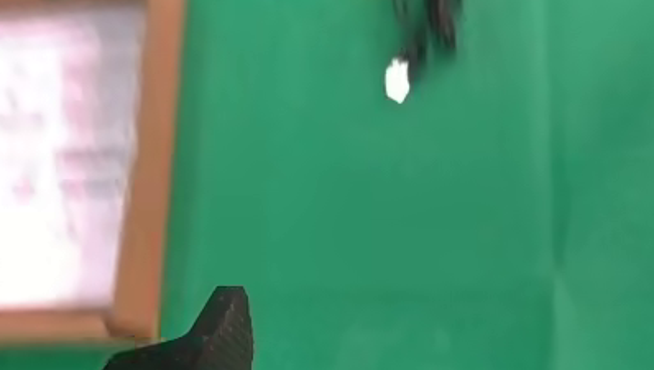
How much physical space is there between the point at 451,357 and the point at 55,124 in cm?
31.9

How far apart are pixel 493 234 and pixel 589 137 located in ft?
0.278

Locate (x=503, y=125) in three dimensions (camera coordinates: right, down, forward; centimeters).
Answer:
(11.1, -3.7, 44.4)

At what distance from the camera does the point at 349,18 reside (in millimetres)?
501

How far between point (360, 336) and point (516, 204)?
123 millimetres

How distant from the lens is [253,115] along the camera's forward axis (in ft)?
1.621

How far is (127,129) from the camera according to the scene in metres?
0.516

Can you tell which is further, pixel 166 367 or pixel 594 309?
pixel 594 309

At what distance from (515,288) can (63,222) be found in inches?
11.79

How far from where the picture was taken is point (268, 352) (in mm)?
433

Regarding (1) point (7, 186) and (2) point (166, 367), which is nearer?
(2) point (166, 367)

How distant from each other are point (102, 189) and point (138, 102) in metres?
0.069

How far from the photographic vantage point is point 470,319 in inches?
15.98

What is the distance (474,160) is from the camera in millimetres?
441

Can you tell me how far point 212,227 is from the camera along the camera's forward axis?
0.473 meters

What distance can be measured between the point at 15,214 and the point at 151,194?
0.107 meters

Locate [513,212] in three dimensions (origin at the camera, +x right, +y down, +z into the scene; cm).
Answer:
(11.3, 1.7, 42.2)

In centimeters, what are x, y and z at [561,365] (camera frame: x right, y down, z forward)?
(13.2, 10.2, 38.2)

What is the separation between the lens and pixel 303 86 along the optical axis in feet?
1.613

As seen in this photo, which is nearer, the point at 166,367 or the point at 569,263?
the point at 166,367

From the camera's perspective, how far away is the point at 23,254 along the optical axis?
1.648 feet
